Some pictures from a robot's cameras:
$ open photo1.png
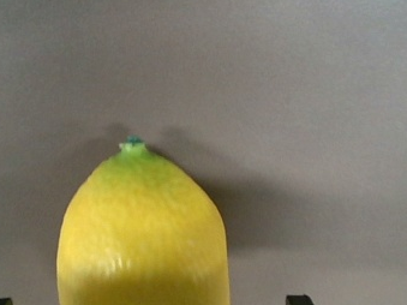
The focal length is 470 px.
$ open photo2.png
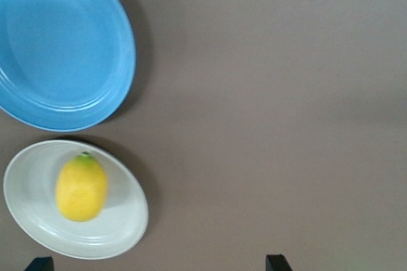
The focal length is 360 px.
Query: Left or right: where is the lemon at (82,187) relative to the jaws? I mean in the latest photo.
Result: Pretty sure it's left.
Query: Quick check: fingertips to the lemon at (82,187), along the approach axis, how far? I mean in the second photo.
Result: 25.4 cm along the approach axis.
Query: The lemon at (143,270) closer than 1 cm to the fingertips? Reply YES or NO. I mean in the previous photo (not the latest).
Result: NO.
